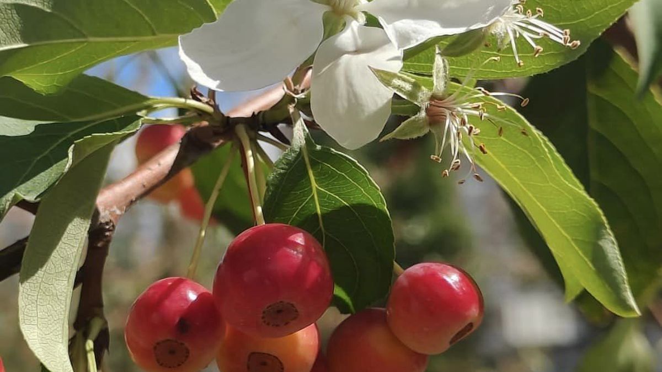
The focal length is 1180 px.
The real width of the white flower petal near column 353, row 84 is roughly 0.01 m.
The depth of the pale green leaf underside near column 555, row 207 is 0.17 m.
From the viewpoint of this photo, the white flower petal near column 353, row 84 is 0.15 m away.
